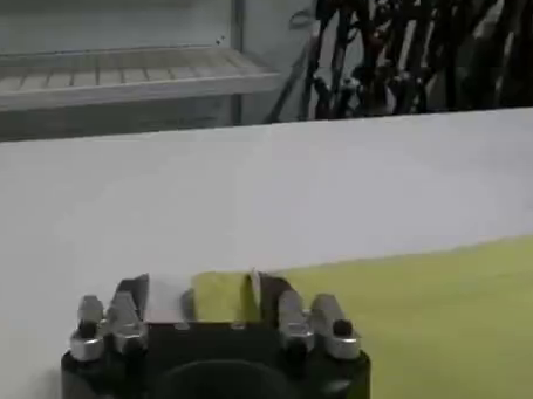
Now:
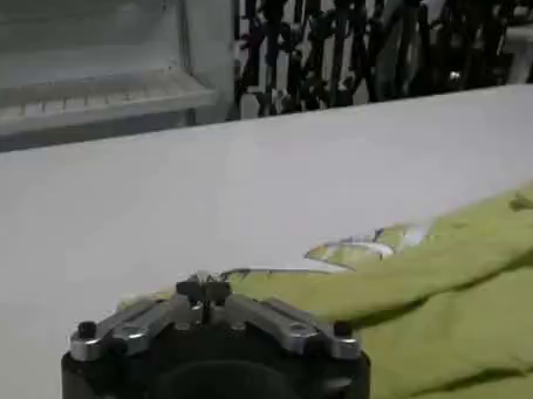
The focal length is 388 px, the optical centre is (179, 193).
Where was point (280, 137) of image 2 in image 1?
[410, 152]
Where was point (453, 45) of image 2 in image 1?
out of view
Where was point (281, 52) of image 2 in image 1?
[353, 32]
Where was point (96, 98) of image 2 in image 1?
[134, 73]
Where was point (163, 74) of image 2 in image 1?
[211, 49]
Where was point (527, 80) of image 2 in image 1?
out of view
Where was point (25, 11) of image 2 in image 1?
out of view
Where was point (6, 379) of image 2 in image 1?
out of view
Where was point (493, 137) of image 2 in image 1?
out of view
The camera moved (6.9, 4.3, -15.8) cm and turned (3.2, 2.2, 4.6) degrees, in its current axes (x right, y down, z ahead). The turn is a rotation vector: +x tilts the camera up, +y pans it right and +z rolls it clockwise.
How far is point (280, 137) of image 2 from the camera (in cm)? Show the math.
Match in image 1: (410, 152)
Lens distortion: small
Corrected for the turn = (410, 152) rotated by (-3.2, -2.2, -4.6) degrees = (386, 157)
Disparity in x = 386 - 280 = 106 px
Pixels from centre = 386 - 179 = 207 px
Depth = (focal length * move right - pixels from centre * move ahead) / disparity = (388 * 6.9 - 207 * (-15.8)) / 106 = (2677.2 - (-3270.6)) / 106 = 5947.8 / 106 = 56.1 cm
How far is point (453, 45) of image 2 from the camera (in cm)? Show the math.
Match in image 1: out of view, so can't triangulate
Estimated depth ~ 126.6 cm
